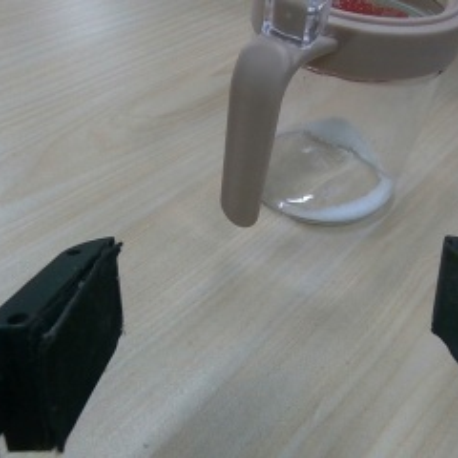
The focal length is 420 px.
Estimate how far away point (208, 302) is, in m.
0.17
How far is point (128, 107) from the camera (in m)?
0.25
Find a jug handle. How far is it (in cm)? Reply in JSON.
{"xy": [271, 60], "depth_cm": 12.4}
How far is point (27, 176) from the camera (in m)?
0.21
